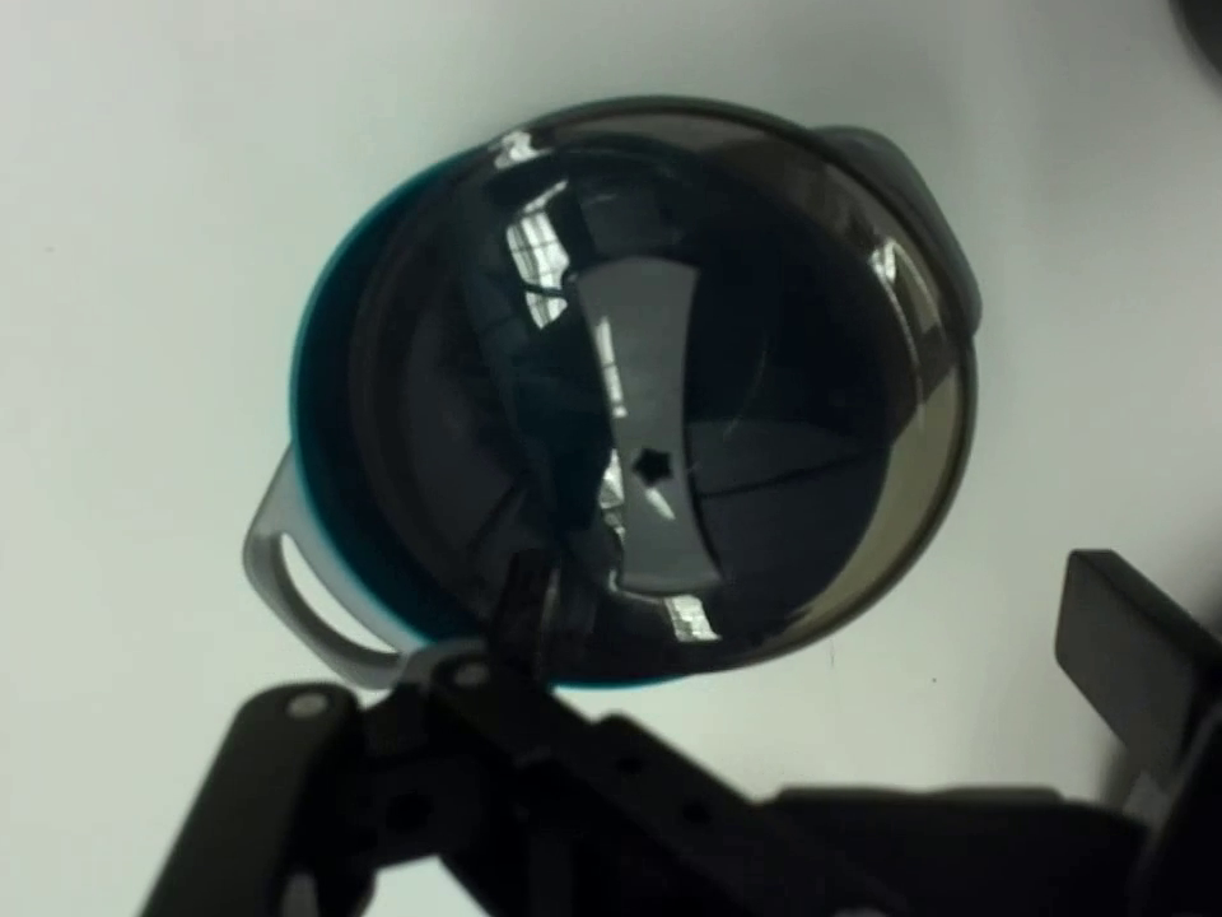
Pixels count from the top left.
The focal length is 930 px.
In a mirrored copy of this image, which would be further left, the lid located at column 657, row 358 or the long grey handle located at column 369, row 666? the lid
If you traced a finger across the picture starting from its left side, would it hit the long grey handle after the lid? no
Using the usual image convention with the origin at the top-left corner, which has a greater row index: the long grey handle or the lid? the long grey handle
